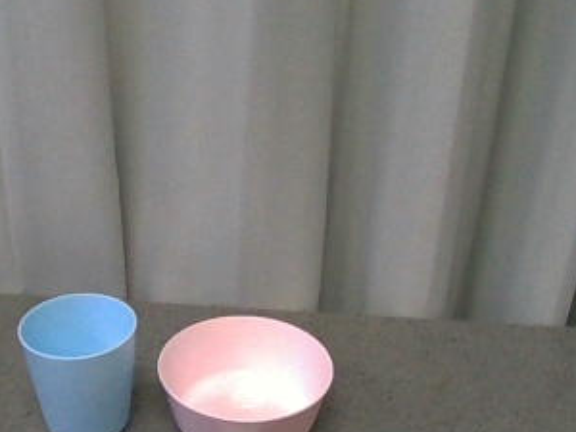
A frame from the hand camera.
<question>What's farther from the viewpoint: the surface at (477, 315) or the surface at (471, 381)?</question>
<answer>surface at (477, 315)</answer>
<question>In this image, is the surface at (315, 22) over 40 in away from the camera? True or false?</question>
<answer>False</answer>
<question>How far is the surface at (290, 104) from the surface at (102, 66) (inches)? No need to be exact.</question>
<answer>6</answer>
